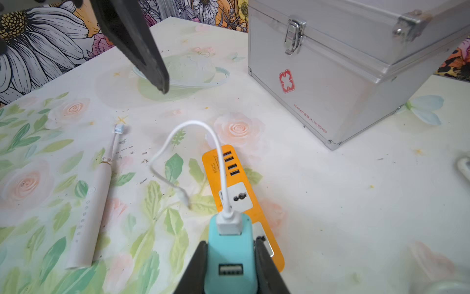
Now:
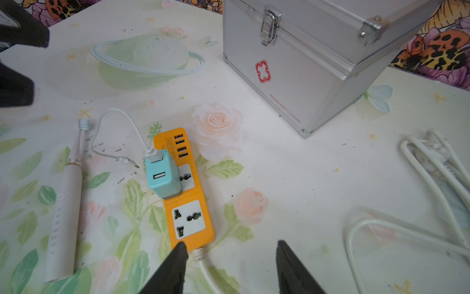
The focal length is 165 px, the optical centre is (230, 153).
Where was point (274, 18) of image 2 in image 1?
[298, 26]
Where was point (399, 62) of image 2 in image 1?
[451, 71]
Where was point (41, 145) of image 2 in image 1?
[83, 146]
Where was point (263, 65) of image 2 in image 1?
[287, 74]
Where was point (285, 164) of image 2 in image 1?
[308, 176]
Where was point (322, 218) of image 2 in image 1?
[353, 241]
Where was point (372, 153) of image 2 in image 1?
[419, 172]
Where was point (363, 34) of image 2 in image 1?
[398, 31]
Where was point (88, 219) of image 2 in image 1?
[111, 215]
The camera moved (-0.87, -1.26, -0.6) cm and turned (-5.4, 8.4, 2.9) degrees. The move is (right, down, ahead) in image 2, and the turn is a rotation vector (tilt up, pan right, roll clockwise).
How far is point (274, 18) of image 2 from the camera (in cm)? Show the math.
Same point in image 1: (298, 26)
Lens distortion: small, but non-square pixels can throw off triangulation
Depth by eye: about 21.8 cm
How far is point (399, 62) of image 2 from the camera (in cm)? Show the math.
Same point in image 1: (451, 71)
Lens distortion: small, but non-square pixels can throw off triangulation
Depth by eye: about 39.9 cm
